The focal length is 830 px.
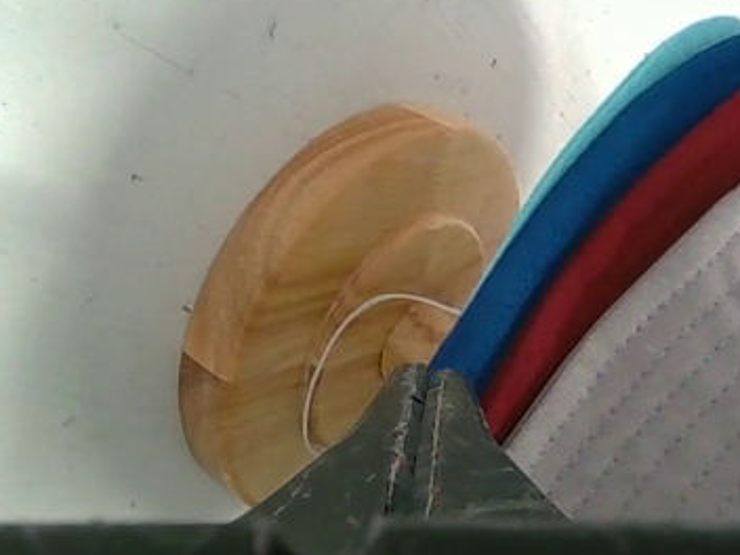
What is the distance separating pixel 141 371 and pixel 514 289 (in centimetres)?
12.9

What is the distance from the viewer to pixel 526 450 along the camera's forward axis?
15.2cm

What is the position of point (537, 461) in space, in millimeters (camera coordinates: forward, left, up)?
(152, -31, -35)

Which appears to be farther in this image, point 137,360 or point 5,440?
point 137,360

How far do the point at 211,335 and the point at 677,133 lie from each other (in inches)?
5.65

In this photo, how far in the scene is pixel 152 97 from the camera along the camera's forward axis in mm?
206

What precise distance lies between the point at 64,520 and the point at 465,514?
196 millimetres

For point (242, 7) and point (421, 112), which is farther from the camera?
point (421, 112)

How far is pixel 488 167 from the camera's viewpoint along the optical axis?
0.297 m

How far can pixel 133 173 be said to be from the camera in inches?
8.31

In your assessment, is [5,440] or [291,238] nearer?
[5,440]

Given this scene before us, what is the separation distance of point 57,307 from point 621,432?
13.8 cm

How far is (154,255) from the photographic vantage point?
0.747 ft

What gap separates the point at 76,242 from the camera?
0.681 ft

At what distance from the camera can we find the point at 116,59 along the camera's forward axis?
194mm

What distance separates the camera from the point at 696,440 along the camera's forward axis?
15.6 centimetres

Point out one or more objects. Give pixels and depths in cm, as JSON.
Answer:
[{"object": "round wooden stand", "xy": [333, 278], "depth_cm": 25.7}]

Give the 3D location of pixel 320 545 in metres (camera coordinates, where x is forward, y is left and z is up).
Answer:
(0.072, 0.004, -0.023)
